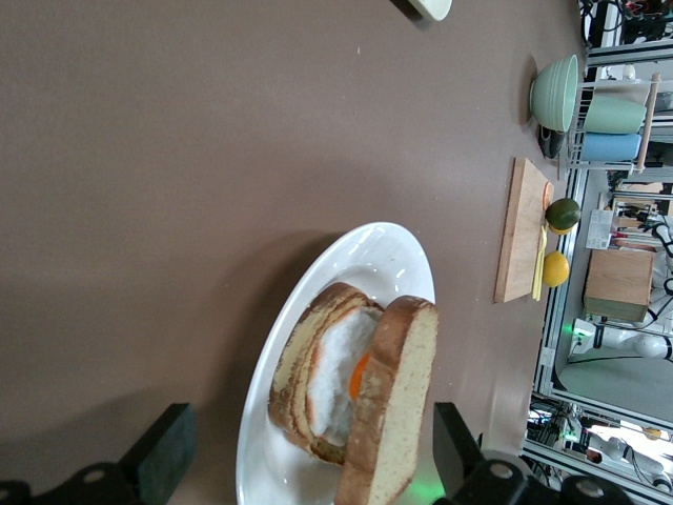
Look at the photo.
wrist-cam gripper alignment to the plate at (x=380, y=258) (m) = right: 0.039, up: 0.050
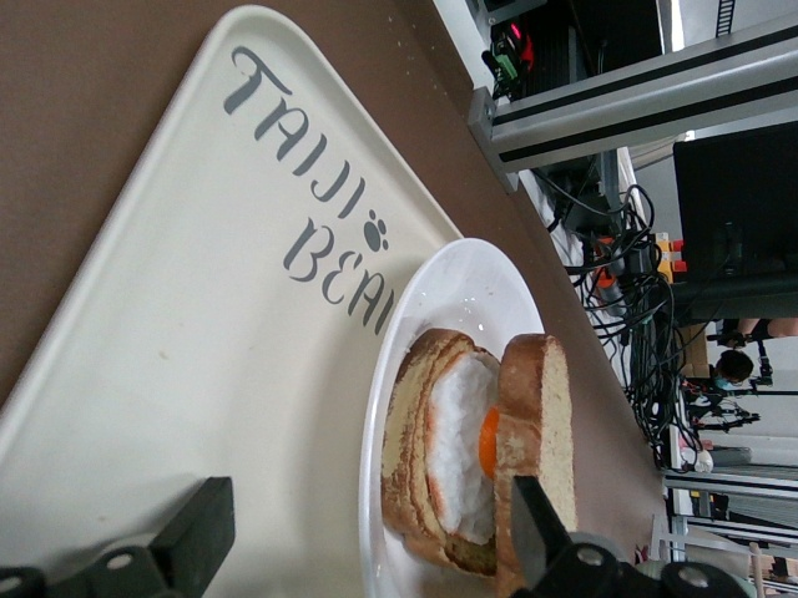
wrist-cam gripper alignment to the plate at (x=469, y=289) (m) = right: 0.046, up: 0.061
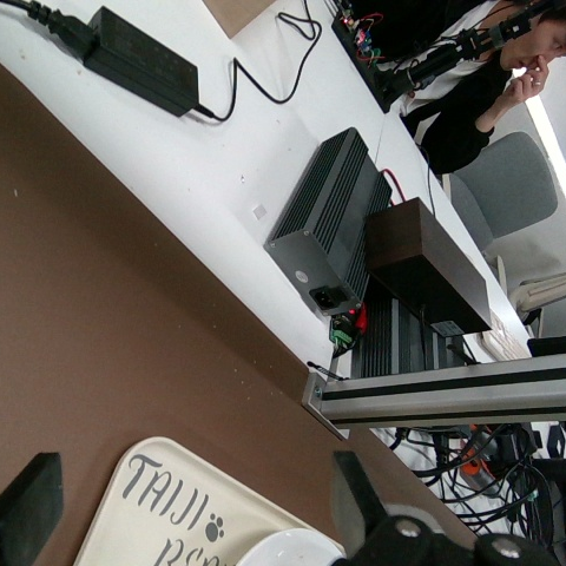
wrist-cam gripper alignment to the plate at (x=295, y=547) (m) = right: 0.066, down: 0.168
